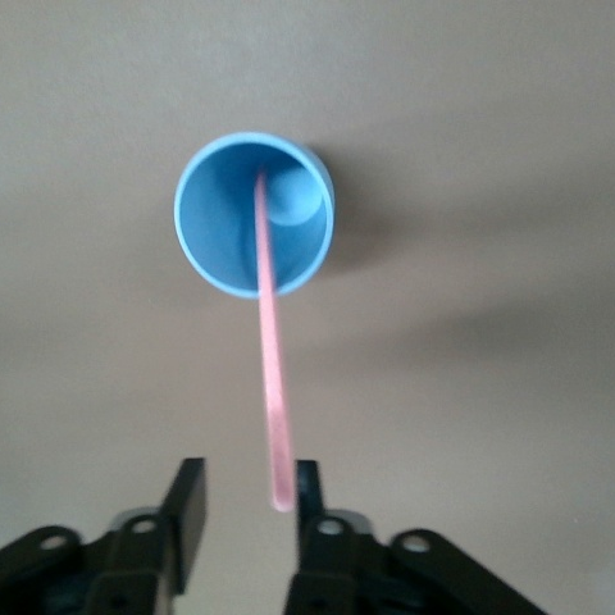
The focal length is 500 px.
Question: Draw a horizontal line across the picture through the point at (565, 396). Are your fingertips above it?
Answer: No.

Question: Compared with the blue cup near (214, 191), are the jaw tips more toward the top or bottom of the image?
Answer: Bottom.

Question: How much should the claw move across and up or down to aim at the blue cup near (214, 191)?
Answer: 2.7cm left; 11.1cm up.

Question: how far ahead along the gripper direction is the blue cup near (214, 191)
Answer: 12.5cm.

